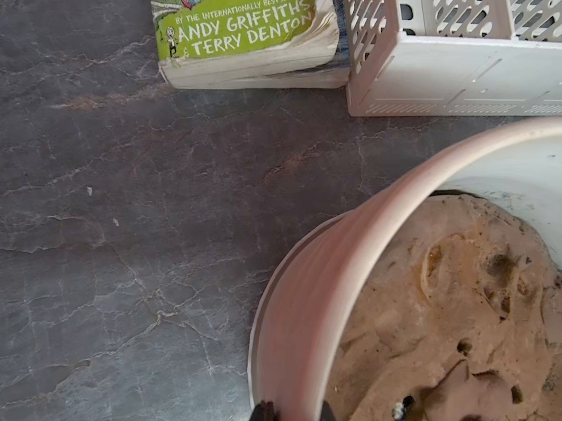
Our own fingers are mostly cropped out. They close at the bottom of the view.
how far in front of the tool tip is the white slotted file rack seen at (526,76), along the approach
0.207 m.
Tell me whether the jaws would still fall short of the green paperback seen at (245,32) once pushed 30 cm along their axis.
No.
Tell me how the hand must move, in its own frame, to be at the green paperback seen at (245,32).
Left by 0.033 m, up by 0.110 m, forward by 0.202 m.
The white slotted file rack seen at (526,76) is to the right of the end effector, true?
Yes.
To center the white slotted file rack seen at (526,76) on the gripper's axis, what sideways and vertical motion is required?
Right by 0.181 m, up by 0.083 m.
